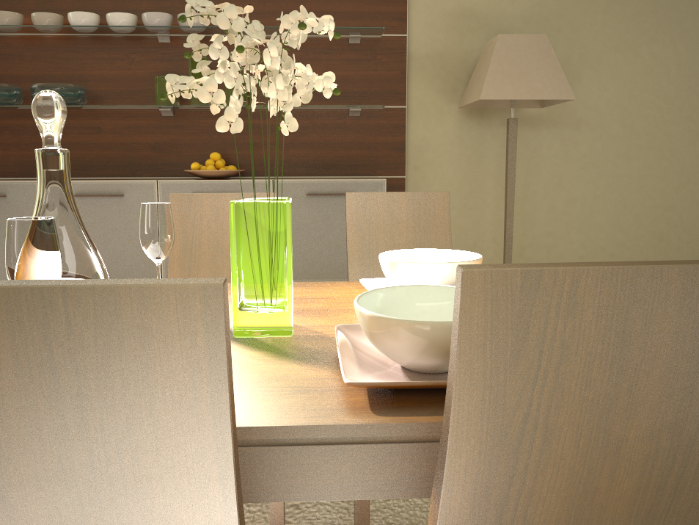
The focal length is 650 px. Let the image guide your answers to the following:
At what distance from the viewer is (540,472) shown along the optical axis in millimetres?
619

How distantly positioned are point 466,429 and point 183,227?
1.69 metres

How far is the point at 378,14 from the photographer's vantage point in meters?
3.74

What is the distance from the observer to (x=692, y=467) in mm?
639

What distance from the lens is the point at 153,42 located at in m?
3.68

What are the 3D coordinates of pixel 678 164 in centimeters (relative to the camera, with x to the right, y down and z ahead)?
(201, -60, 402)

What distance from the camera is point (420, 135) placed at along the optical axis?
153 inches

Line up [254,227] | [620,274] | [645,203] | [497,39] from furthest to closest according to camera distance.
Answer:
[645,203], [497,39], [254,227], [620,274]

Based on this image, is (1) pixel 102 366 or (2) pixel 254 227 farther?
(2) pixel 254 227

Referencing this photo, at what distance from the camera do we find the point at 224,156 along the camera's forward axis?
3800 millimetres

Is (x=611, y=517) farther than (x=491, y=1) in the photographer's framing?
No

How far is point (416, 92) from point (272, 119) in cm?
87

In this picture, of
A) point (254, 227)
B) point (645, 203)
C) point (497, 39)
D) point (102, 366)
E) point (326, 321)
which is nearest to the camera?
point (102, 366)

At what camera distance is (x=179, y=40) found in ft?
12.1

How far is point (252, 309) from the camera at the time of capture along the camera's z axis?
46.5 inches

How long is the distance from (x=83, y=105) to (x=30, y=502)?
3323 mm

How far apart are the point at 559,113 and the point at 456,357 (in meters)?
3.69

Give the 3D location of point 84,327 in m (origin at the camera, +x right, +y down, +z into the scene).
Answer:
(-0.20, 0.05, 0.48)

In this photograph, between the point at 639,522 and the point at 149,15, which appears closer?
the point at 639,522

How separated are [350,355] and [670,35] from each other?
149 inches

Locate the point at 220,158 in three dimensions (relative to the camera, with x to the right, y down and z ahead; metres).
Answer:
(-0.72, -0.58, 3.60)

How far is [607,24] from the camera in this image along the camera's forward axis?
152 inches

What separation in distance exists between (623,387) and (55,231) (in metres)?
0.78
